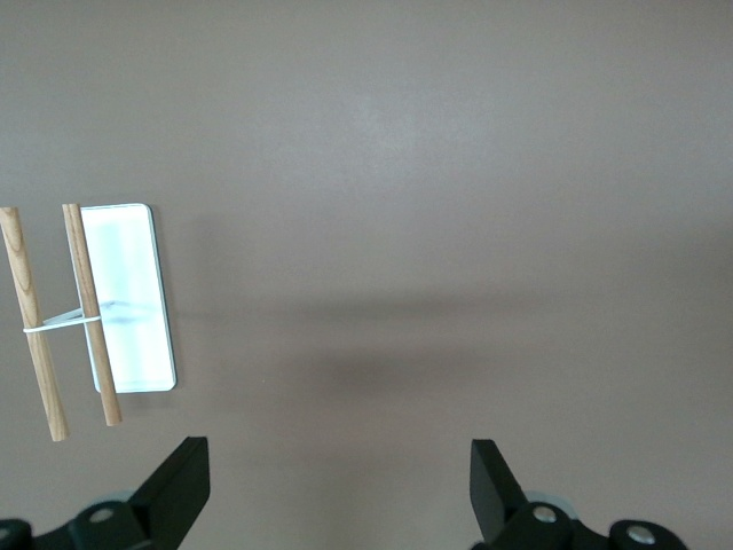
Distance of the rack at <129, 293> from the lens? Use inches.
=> The camera sees the rack at <129, 293> at a depth of 22.0 inches.
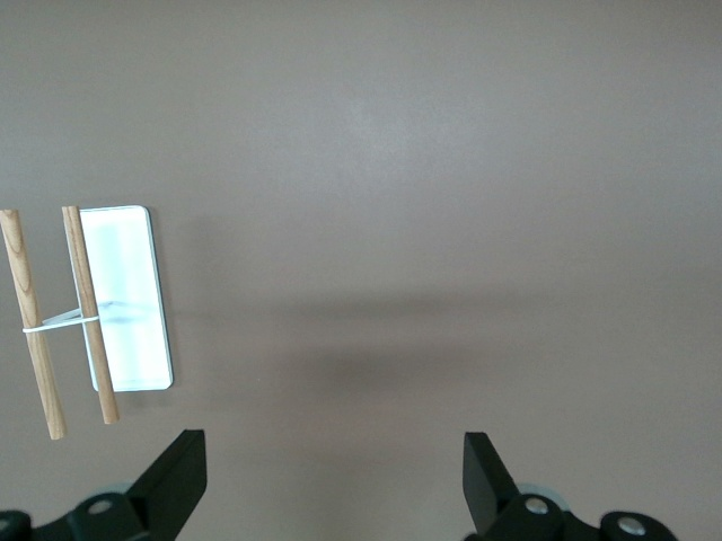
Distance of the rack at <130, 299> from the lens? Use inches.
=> The camera sees the rack at <130, 299> at a depth of 22.1 inches.
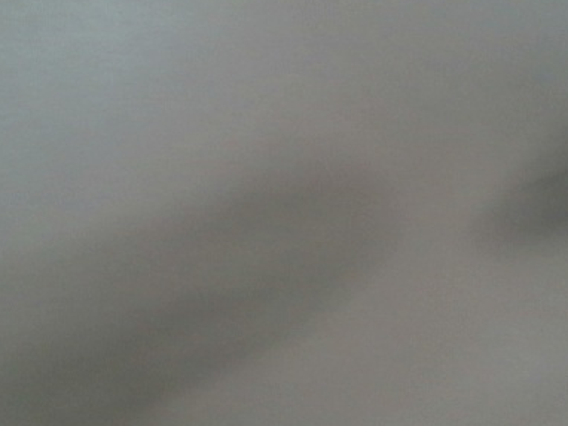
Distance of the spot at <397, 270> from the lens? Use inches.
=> The camera sees the spot at <397, 270> at a depth of 22.8 inches.
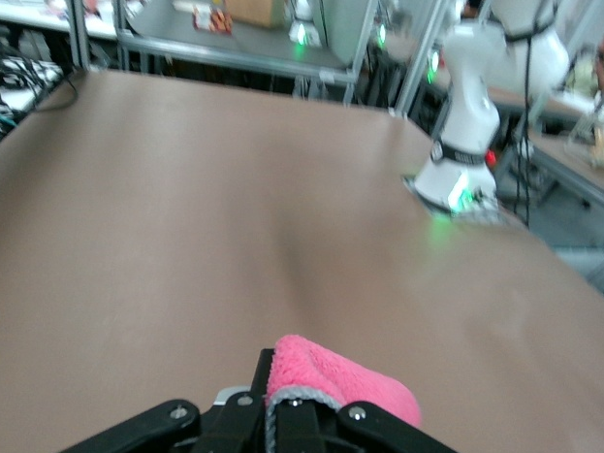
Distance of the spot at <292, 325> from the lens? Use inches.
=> The camera sees the spot at <292, 325> at a depth of 21.0 inches.
